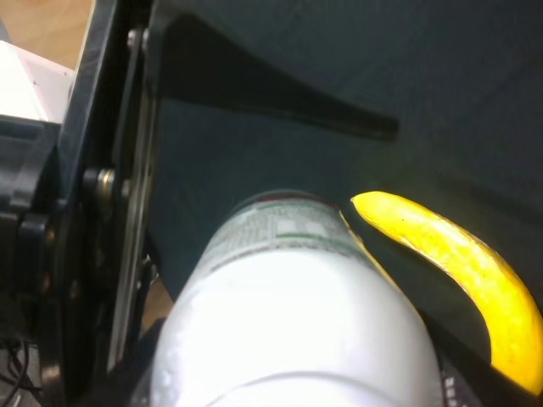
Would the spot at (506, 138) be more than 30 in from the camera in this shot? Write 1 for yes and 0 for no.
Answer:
0
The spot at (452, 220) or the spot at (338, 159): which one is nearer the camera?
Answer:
The spot at (452, 220).
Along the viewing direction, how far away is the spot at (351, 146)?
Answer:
17 in.
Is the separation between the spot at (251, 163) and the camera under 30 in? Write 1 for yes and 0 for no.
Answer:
1
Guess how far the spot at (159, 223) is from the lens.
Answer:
22 in.
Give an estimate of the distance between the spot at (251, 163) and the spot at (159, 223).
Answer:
5 in.
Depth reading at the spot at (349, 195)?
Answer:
17 in.
